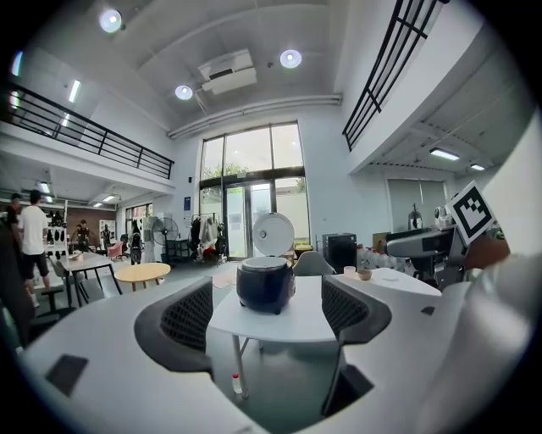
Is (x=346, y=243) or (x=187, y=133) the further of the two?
(x=187, y=133)

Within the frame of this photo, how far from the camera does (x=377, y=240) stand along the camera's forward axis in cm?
329.8

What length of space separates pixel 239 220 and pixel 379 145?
14.931ft

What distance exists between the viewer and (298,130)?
4394 millimetres

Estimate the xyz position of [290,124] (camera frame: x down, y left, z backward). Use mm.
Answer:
(-3658, -818, -4511)

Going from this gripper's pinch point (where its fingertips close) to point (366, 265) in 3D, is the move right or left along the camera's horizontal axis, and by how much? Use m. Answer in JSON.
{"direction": "right", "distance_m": 2.500}

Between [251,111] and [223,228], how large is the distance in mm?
4467

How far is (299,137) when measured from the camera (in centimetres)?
437.1

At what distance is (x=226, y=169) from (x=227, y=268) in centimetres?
371.5

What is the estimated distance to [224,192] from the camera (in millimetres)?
4794

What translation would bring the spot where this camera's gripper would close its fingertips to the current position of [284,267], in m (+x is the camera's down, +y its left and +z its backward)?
(0.209, -0.065, -0.514)

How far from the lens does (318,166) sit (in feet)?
12.754

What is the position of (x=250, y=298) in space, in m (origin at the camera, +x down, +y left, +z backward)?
(0.395, 0.096, -0.547)

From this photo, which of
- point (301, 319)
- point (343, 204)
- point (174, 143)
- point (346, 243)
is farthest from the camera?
point (174, 143)

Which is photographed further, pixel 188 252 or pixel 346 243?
pixel 188 252

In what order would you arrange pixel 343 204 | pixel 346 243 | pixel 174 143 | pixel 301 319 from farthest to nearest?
pixel 174 143
pixel 343 204
pixel 346 243
pixel 301 319

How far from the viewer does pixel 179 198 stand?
4.872 metres

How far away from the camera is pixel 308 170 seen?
3.951 metres

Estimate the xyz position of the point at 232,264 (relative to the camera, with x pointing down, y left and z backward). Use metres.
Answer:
(1.704, 1.330, -4.277)

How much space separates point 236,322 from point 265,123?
5921mm

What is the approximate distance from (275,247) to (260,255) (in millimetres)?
3757

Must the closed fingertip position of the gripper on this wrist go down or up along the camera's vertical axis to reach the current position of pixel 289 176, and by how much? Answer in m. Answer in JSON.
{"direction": "up", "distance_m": 1.386}

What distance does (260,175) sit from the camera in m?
4.496

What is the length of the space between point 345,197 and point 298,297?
379.7cm

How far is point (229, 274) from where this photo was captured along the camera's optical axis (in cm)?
317.4

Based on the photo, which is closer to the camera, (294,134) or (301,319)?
(301,319)

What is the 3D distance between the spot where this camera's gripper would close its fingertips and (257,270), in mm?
504
